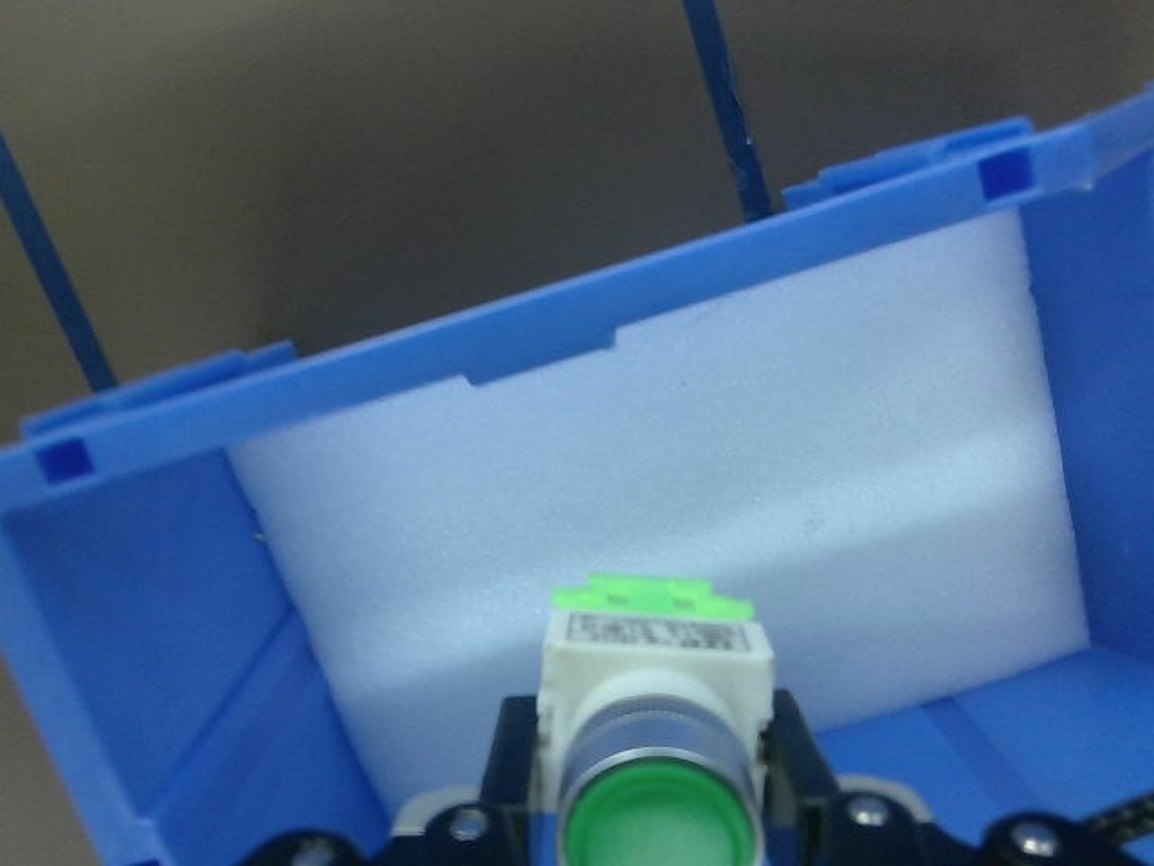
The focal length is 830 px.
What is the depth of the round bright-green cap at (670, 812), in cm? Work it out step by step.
Physical size ≈ 2.6 cm
Opposite edges: (572, 812), (747, 812)
Size in pixels = 747 - 572 = 175 px
Distance from the camera = focal length × physical size / size in pixels = 830 × 2.6 / 175 = 12.3 cm
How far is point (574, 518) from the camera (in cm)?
30.3
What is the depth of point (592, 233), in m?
0.296
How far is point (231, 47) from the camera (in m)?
0.279
